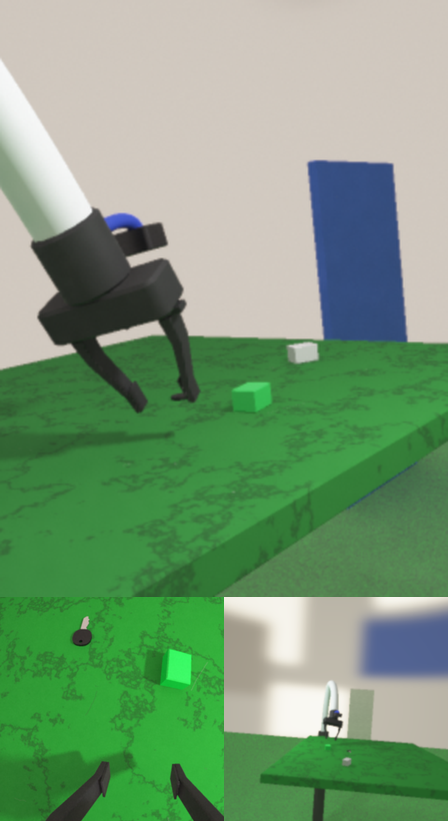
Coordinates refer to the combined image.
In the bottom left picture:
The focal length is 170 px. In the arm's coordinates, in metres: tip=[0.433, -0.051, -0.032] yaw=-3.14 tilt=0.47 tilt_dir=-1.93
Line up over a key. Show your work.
Key: at (82, 634)
Going straight down, the gripper lands at: (134, 764)
Gap right in the image ~ -0.063 m
Gap up in the image ~ 0.136 m
Image right, in the arm's axes = (cos(yaw), sin(yaw)) = (cos(-3.14), sin(-3.14)) = (-1.000, -0.002)
Image up, in the arm's axes = (-sin(yaw), cos(yaw)) = (0.002, -1.000)
Move = gap right * image right + gap up * image up = -0.063 * (-1.000, -0.002) + 0.136 * (0.002, -1.000) = (0.063, -0.136) m
Target = tip + move = (0.433, -0.051) + (0.063, -0.136) = (0.496, -0.187) m
Length of the move = sqrt(0.063**2 + (-0.136)**2) = 0.150 m
Already lined up (within 0.02 m)? 0.150 >= 0.02, so no
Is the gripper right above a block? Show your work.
Block: at (175, 670)
Going straight down, the gripper lands at: (134, 764)
Gap right in the image ~ 0.034 m
Gap up in the image ~ 0.092 m
Image right, in the arm's axes = (cos(yaw), sin(yaw)) = (cos(-3.14), sin(-3.14)) = (-1.000, -0.002)
Image up, in the arm's axes = (-sin(yaw), cos(yaw)) = (0.002, -1.000)
Move = gap right * image right + gap up * image up = 0.034 * (-1.000, -0.002) + 0.092 * (0.002, -1.000) = (-0.034, -0.092) m
Target = tip + move = (0.433, -0.051) + (-0.034, -0.092) = (0.399, -0.143) m
Length of the move = sqrt((-0.034)**2 + (-0.092)**2) = 0.098 m
Lined up (within 0.02 m)? 0.098 >= 0.02, so no
